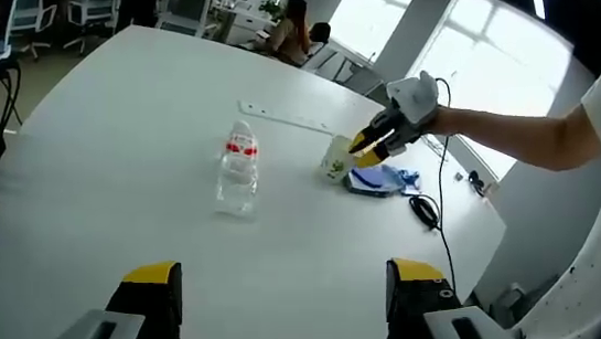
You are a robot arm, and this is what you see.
[request] Can you estimate how wide the paper cup actually is?
[reply] Something like 0.056 m.
[request] how long the paper cup is?
[reply] About 0.091 m, I think.
[request] How far does the paper cup lie from the point of view of this shot?
[reply] Maybe 0.440 m.
